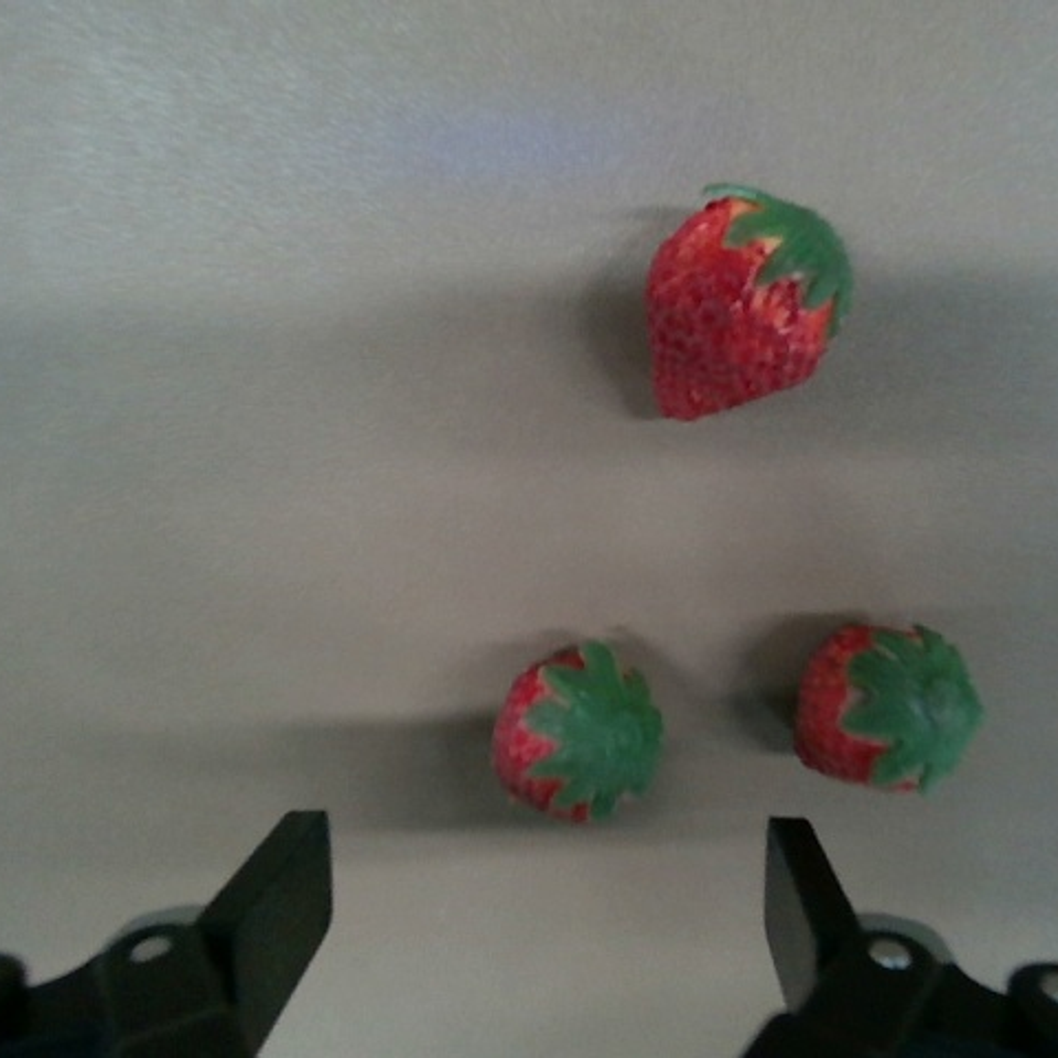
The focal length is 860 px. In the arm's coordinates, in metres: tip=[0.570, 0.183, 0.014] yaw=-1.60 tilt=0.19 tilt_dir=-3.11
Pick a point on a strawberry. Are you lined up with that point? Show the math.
Strawberry: pixel (750, 281)
Going straight down, the gripper lands at: (559, 782)
Offset right in the picture: about 0.032 m
Offset up in the picture: about 0.103 m
Picture right, in the arm's axes = (cos(yaw), sin(yaw)) = (cos(-1.60), sin(-1.60)) = (-0.029, -1.000)
Picture up, in the arm's axes = (-sin(yaw), cos(yaw)) = (1.000, -0.029)
Move = offset right * picture right + offset up * picture up = 0.032 * (-0.029, -1.000) + 0.103 * (1.000, -0.029) = (0.102, -0.035) m
Target = tip + move = (0.570, 0.183) + (0.102, -0.035) = (0.672, 0.148) m
Distance to move = sqrt(0.102^2 + (-0.035)^2) = 0.108 m
Lined up (within 0.02 m)? 0.108 >= 0.02, so no
